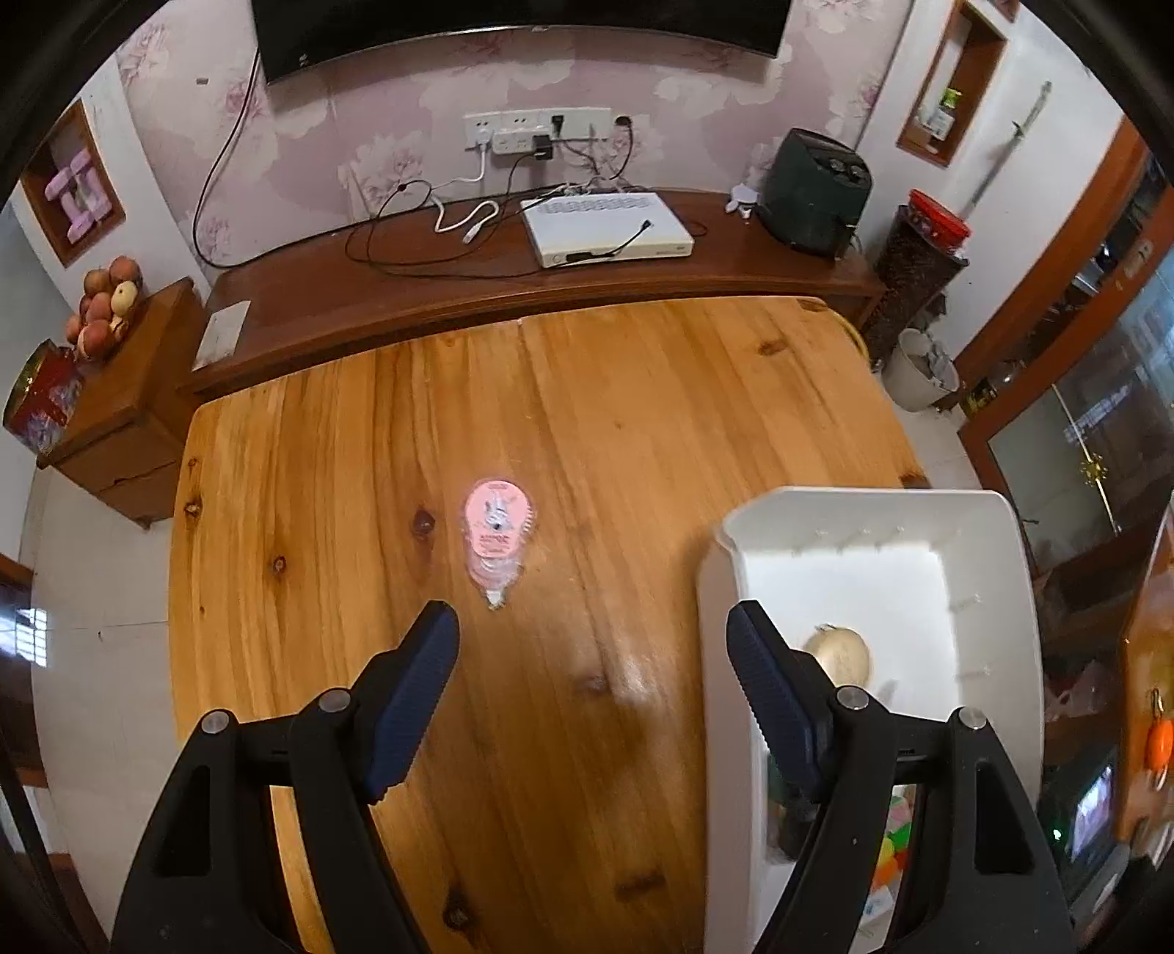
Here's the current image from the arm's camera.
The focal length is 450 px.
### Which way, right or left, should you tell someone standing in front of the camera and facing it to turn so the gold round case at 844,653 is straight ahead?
Left.

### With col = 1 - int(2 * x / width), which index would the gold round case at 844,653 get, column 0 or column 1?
Column 0.

